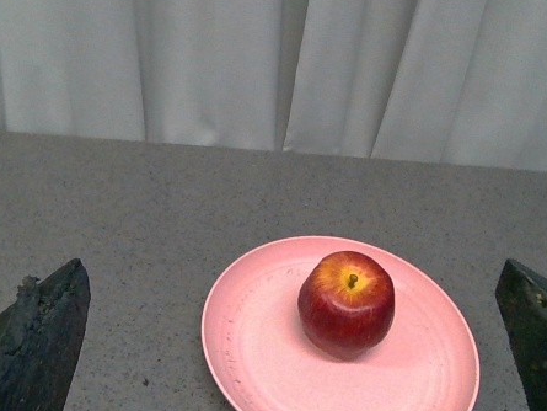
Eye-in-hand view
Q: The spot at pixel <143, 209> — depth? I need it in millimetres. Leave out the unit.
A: 578
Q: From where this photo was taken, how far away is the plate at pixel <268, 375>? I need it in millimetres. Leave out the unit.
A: 401
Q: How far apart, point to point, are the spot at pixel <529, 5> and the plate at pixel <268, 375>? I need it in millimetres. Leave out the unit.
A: 523
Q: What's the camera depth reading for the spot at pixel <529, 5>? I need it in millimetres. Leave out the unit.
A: 592
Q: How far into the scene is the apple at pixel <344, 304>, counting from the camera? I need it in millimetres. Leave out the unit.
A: 386
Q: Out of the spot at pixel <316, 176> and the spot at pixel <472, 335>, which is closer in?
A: spot at pixel <472, 335>
